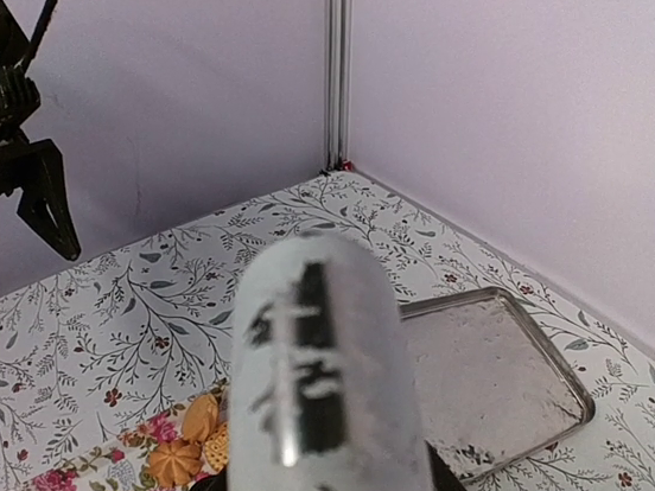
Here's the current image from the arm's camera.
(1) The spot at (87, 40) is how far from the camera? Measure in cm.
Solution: In camera coordinates, the spot at (87, 40) has a depth of 40cm.
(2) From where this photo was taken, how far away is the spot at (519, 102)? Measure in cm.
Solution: In camera coordinates, the spot at (519, 102) has a depth of 42cm.
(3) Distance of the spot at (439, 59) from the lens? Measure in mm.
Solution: The z-distance from the camera to the spot at (439, 59) is 486mm.
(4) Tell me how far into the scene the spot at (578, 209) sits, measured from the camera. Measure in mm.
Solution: The spot at (578, 209) appears at a camera distance of 402mm.
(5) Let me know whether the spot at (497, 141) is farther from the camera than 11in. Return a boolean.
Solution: True
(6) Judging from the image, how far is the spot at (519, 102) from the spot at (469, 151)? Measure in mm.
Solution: A straight line from the spot at (519, 102) to the spot at (469, 151) would be 103mm long.
